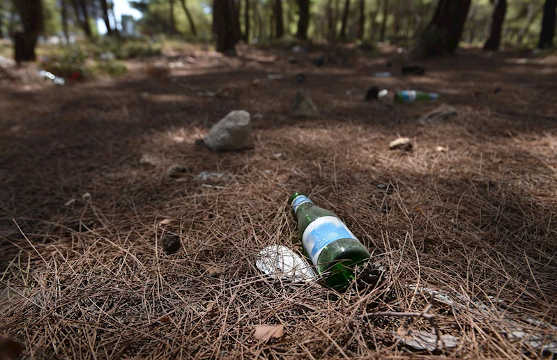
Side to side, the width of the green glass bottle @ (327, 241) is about 6 cm.
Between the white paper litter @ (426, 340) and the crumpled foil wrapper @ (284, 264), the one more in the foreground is the white paper litter.
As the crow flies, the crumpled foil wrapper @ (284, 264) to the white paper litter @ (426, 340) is 18 cm.
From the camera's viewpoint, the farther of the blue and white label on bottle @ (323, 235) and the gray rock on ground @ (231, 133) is the gray rock on ground.
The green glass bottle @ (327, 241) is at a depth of 42 cm.
